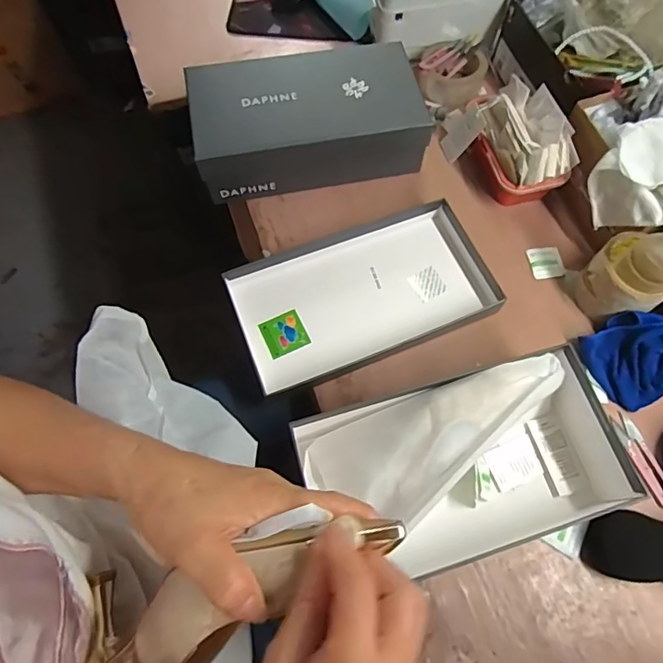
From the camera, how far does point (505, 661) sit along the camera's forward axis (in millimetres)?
475

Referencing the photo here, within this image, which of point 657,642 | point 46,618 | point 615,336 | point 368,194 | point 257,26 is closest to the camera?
point 46,618

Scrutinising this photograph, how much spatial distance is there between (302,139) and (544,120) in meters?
0.32

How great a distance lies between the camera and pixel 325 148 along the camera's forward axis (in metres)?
0.61

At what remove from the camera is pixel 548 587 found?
0.50 metres

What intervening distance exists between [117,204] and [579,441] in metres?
1.37

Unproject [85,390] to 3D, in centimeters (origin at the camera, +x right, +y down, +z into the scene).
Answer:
(-19.5, 4.5, 40.9)

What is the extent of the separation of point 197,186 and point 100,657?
1241 millimetres

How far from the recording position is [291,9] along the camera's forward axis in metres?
0.81

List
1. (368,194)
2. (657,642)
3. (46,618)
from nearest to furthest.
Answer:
(46,618), (657,642), (368,194)

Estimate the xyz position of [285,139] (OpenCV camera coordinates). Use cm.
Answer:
(-5.6, -23.9, 59.9)

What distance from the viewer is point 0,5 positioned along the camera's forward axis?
1310 millimetres

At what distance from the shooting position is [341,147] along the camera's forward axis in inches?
24.22

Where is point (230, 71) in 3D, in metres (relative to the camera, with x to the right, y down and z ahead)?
(-0.129, -0.337, 0.624)

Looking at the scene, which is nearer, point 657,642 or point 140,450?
point 140,450

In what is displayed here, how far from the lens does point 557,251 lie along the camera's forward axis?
2.078 feet

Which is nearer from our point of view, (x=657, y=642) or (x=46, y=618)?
(x=46, y=618)

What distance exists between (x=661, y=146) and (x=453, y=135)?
0.27 metres

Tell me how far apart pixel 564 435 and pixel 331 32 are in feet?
2.31

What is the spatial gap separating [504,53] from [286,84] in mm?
372

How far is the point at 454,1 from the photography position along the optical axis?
685mm

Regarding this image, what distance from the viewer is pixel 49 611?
0.29m

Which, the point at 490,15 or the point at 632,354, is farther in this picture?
the point at 490,15
